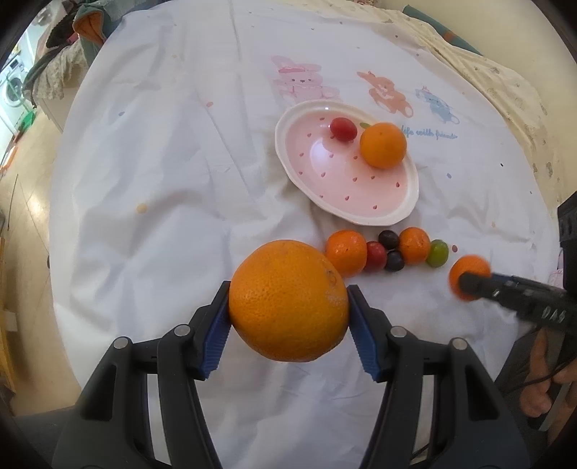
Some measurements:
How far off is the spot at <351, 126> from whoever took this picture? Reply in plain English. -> Roughly 0.268 meters.
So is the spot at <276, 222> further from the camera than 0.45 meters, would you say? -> no
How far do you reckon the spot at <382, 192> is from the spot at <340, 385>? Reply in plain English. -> Around 0.228 meters, point to point.
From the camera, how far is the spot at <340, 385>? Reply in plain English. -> It's 0.157 meters away.
